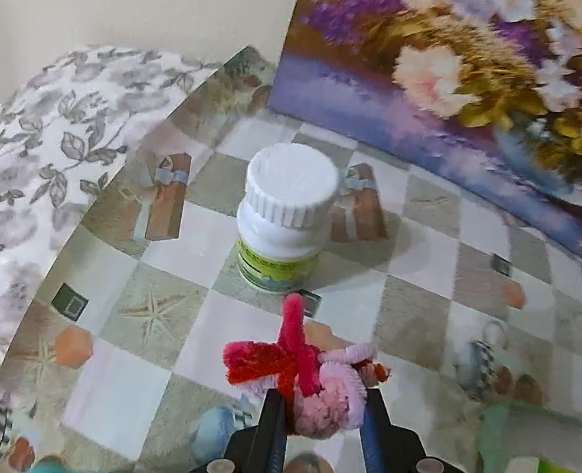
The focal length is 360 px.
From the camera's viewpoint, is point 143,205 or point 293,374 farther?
point 143,205

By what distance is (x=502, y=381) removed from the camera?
9.63 inches

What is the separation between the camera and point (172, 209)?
0.292 meters

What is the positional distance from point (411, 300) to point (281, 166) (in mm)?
157

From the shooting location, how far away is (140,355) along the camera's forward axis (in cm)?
22.3

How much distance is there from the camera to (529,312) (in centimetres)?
28.6

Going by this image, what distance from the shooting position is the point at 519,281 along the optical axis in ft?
0.999

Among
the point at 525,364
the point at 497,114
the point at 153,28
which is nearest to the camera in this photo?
the point at 525,364

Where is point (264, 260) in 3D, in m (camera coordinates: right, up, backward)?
(-0.016, -0.014, -0.219)

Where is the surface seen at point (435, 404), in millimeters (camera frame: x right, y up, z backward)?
(107, -120, -230)

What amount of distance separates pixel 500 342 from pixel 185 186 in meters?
0.305

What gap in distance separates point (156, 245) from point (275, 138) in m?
0.164

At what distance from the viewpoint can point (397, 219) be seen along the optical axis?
322 mm

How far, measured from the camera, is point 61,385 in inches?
7.78

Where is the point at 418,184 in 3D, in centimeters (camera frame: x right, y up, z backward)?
(12.9, 5.7, -35.5)

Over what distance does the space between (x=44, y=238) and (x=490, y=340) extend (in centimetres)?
39.5

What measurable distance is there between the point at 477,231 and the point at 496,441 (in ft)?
0.671

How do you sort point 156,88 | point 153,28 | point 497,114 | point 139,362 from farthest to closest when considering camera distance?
point 153,28 → point 156,88 → point 497,114 → point 139,362

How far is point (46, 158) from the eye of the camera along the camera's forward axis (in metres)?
0.317

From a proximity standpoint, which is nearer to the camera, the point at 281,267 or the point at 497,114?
the point at 281,267

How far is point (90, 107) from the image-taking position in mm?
367

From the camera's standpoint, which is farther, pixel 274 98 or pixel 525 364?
pixel 274 98
